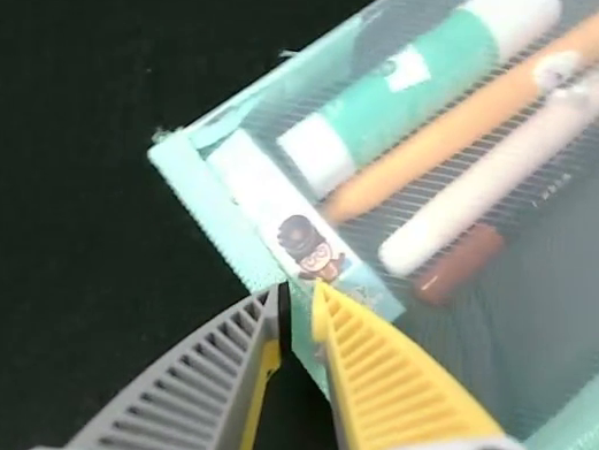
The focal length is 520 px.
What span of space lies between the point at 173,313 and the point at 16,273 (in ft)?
0.145

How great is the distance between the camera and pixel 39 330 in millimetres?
145

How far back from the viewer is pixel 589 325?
0.139 meters

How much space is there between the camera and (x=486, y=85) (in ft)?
0.471

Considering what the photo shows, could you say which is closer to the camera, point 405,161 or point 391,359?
point 391,359

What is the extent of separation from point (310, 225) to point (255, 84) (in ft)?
0.136

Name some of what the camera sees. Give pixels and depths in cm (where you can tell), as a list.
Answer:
- white pen (498, 193): 14.2 cm
- green glue stick (417, 73)
- eraser (268, 193): 13.6 cm
- orange pen (509, 89): 14.3 cm

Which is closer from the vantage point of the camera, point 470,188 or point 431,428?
point 431,428

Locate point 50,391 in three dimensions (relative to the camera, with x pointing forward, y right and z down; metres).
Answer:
(0.144, -0.067, 0.045)

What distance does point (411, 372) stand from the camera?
0.097 meters

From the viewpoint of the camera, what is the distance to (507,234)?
14.2 cm

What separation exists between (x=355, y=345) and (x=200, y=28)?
10.0 cm

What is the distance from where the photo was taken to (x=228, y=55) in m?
0.150

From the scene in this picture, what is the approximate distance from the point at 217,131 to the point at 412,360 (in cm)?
7.7

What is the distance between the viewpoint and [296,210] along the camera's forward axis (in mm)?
136

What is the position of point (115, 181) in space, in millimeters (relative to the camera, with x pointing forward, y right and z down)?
(147, -51, -12)

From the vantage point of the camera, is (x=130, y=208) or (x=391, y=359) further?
(x=130, y=208)

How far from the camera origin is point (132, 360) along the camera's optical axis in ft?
0.472
